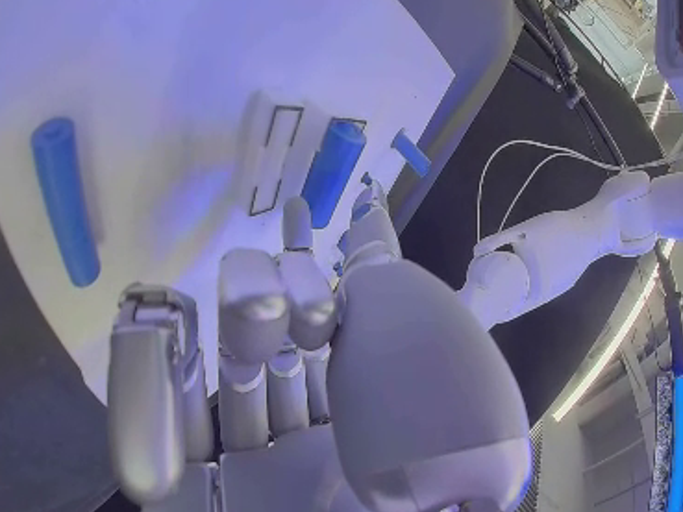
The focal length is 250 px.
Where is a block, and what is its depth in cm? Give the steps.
Position in the image: (332, 169)
Edge pixels: (314, 163), (349, 179)
Apparent size = sqrt((349 - 314)^2 + (179 - 163)^2) = 38 px
True size ≈ 2.3 cm
Distance = focal length * true size / apparent size = 250 * 2.3 / 38 = 15.1 cm
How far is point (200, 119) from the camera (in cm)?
8.4
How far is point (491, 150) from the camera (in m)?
0.590
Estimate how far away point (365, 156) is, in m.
0.218
